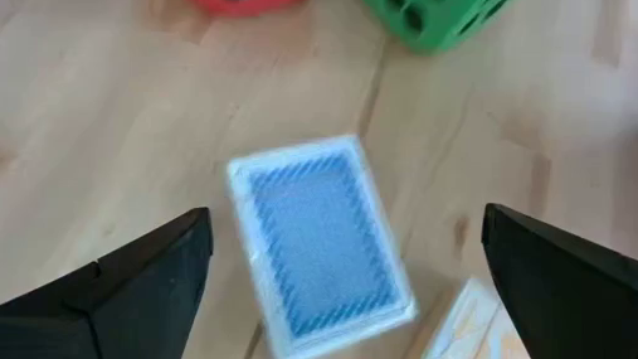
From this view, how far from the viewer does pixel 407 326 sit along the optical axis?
0.204 m

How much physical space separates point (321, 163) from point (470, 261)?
0.098 metres

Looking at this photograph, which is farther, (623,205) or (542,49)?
(542,49)

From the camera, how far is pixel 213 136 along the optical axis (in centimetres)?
20.9

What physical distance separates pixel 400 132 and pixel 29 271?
193 mm

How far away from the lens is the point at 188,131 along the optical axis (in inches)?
8.13

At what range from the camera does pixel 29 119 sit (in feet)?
0.626

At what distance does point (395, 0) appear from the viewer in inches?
9.13

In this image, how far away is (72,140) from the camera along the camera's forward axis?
0.193 metres

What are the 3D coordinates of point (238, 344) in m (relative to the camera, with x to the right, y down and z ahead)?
(-0.036, 0.073, 0.185)

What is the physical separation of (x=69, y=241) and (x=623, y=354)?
0.643 ft

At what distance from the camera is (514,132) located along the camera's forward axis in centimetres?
25.3

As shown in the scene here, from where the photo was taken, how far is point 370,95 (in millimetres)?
237

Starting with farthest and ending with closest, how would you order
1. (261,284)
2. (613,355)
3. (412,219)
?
(412,219)
(261,284)
(613,355)

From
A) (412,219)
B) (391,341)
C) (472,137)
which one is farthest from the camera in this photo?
(472,137)

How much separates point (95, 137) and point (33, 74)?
4.5 cm

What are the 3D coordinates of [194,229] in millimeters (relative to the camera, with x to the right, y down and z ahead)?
(-28, 11, 91)

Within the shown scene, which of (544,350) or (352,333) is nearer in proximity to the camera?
(544,350)

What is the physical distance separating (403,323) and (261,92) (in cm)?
14.0

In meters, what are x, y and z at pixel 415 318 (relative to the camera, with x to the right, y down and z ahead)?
(0.048, 0.068, 0.206)

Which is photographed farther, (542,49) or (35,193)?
(542,49)

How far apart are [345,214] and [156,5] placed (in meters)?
0.156

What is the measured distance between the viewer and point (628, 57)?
0.297 metres
